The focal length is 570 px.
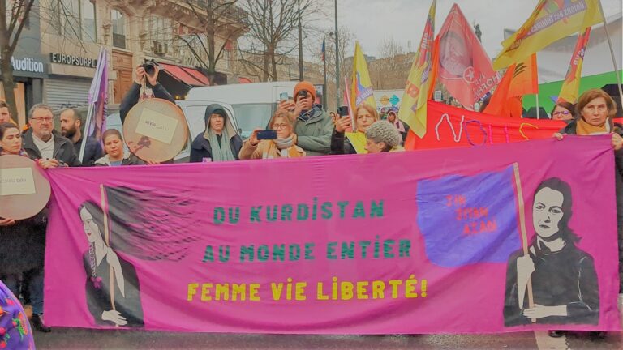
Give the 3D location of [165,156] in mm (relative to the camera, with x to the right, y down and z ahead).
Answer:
(-1232, -154, 4812)

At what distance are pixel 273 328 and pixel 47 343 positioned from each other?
1.70 m

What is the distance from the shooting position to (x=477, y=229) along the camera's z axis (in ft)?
12.7

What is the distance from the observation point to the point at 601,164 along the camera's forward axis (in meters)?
3.79

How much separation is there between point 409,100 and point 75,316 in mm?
3606

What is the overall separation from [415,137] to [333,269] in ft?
8.66

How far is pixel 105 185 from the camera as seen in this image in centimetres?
428

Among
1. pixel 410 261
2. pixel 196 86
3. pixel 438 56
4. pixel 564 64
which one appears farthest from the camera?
pixel 196 86

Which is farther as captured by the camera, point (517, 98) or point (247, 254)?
point (517, 98)

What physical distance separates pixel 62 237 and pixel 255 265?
1.52 metres

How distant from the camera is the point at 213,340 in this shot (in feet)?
13.5

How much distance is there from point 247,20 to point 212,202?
22068 mm

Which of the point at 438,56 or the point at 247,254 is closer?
the point at 247,254

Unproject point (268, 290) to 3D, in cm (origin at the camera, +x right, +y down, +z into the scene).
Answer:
(-30, 82, 402)

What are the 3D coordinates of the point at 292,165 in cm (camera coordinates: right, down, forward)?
(-14, -7, 411)

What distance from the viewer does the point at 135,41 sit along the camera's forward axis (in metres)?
29.0

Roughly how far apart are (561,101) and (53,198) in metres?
5.19

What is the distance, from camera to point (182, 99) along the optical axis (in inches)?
516

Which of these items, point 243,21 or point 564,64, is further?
point 243,21

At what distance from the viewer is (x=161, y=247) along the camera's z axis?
13.7 ft

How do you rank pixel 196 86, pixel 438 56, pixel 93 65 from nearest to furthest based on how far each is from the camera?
pixel 438 56, pixel 196 86, pixel 93 65

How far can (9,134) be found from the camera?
14.3ft

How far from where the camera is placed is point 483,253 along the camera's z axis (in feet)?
12.6
